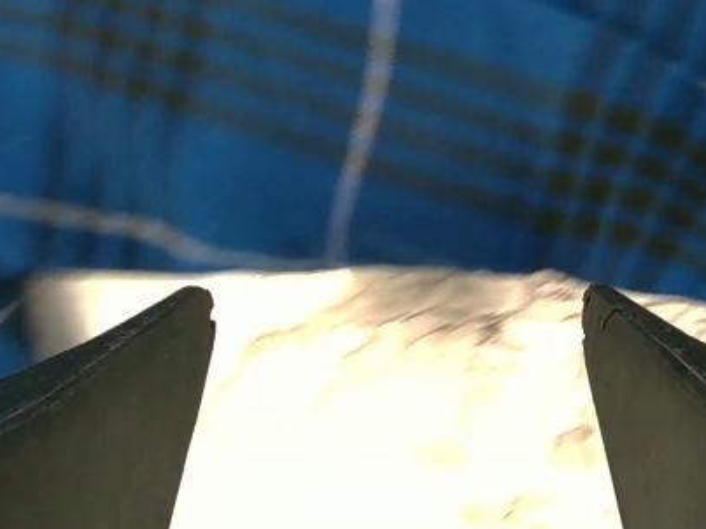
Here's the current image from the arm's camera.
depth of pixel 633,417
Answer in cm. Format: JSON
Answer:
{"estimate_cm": 11.4}
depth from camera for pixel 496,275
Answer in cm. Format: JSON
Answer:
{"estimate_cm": 19.4}
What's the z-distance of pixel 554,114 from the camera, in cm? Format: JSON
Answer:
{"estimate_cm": 17.2}
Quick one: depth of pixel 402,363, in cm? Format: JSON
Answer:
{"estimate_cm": 20.6}
